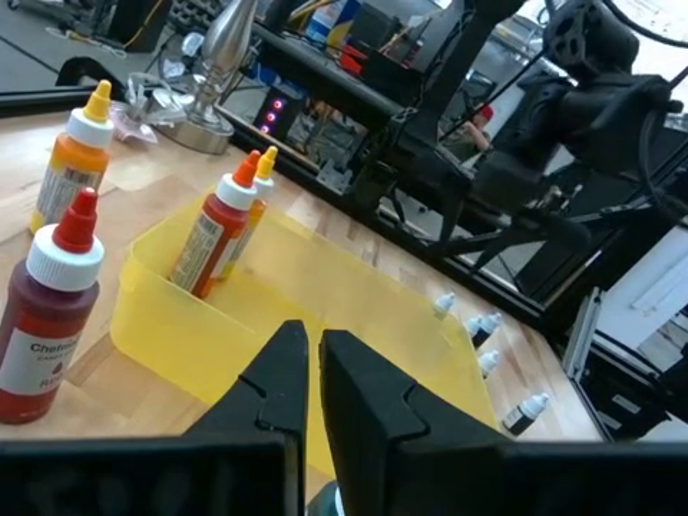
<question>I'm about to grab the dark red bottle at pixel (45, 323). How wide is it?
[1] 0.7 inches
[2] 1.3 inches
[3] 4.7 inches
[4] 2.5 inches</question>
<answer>[2]</answer>
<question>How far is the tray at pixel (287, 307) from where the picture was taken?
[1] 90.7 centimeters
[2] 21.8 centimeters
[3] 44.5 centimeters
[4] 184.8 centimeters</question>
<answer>[3]</answer>
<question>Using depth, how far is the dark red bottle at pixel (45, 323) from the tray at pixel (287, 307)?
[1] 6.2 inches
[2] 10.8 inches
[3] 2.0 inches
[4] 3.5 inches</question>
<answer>[2]</answer>
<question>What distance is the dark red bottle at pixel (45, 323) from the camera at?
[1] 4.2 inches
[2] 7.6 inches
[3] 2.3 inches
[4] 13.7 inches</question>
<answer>[2]</answer>
